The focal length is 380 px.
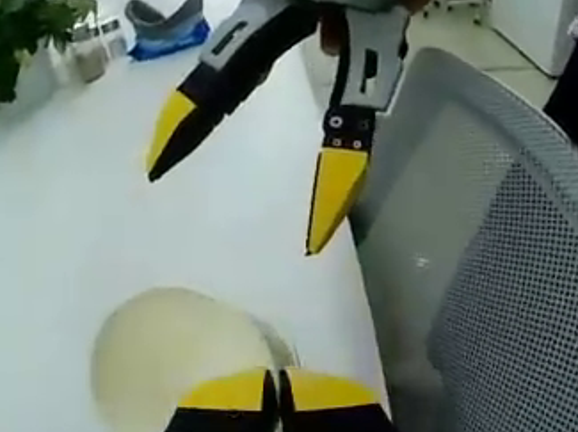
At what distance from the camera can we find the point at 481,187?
9.94 inches

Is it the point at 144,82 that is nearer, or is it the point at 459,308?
the point at 459,308

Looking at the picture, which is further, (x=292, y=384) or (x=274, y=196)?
(x=274, y=196)

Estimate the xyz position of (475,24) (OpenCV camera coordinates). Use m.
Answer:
(1.583, -1.564, 2.561)

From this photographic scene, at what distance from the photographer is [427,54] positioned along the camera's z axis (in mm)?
278

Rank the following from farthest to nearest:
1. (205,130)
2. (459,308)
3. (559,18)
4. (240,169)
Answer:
(559,18)
(240,169)
(459,308)
(205,130)

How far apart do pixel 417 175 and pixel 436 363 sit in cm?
16.1

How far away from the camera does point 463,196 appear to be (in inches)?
10.63

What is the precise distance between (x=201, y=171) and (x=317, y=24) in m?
0.265

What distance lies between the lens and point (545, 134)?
19.2 centimetres

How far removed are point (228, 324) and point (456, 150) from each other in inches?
9.17

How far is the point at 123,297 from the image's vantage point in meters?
0.326

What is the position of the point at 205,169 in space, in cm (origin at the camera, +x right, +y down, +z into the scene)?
(-9.9, -5.4, 43.5)

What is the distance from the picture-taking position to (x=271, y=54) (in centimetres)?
20.6

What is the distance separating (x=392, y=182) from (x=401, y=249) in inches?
2.54

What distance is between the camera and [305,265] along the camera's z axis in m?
0.334

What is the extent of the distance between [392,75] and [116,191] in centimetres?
37.3

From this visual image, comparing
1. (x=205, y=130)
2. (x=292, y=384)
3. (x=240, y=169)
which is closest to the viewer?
(x=292, y=384)

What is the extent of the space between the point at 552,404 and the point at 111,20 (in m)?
0.934

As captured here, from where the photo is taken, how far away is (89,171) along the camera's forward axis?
46.3 centimetres

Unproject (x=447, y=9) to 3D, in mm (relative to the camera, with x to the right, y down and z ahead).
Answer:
(1448, -1815, 2791)

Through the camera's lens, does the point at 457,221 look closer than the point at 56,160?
Yes

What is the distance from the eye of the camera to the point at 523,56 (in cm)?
215.8
